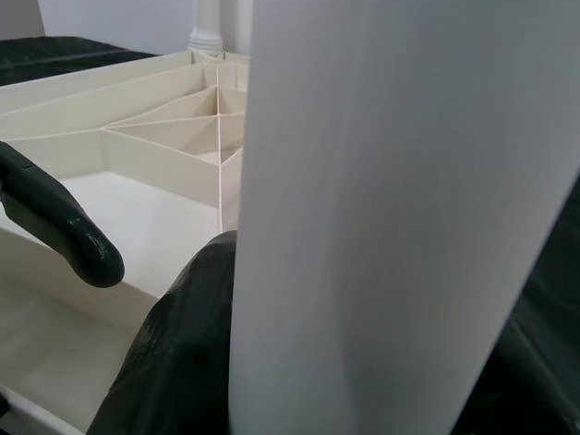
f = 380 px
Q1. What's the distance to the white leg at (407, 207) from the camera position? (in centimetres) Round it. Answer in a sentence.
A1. It's roughly 6 cm from the lens.

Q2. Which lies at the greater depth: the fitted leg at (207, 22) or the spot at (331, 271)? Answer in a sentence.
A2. That's the fitted leg at (207, 22).

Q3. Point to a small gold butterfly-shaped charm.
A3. I don't see any small gold butterfly-shaped charm in this image.

